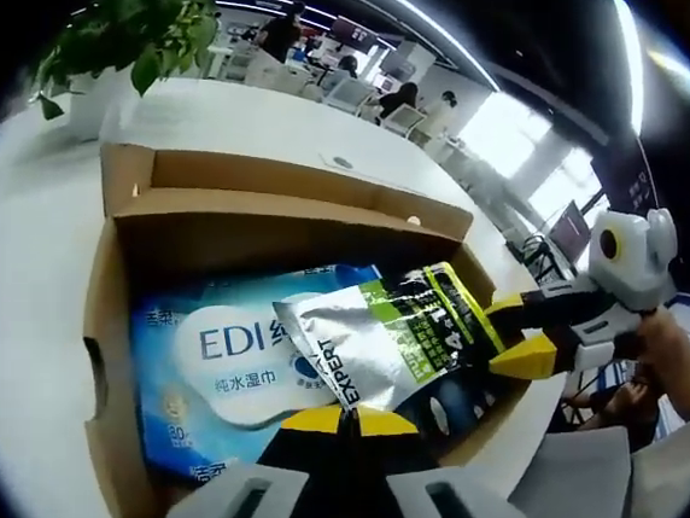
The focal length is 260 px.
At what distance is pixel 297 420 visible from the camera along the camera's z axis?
0.08m

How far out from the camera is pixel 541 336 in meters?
0.13

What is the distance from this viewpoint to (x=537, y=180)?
3.36 metres

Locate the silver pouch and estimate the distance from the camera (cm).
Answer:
(375, 342), 13.4 cm

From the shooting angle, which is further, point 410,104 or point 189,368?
point 410,104

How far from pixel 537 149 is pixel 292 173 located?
502.3cm

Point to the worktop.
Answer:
[25,336]

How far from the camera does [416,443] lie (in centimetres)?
6.7

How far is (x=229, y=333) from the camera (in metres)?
0.12

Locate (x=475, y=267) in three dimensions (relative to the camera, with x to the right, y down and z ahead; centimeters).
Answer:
(13.0, 0.6, 23.0)

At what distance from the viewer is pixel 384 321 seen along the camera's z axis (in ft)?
0.48

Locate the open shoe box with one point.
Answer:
[116,336]

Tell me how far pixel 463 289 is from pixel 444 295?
0.079 ft

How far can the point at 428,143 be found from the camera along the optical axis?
10.829 feet

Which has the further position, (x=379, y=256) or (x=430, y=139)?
(x=430, y=139)

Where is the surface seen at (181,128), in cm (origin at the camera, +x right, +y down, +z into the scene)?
(-28.1, -23.6, 33.3)

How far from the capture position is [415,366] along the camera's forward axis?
0.13 metres

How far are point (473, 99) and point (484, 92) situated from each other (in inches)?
12.82

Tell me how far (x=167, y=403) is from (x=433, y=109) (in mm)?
3639

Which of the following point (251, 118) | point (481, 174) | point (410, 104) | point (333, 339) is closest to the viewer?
point (333, 339)
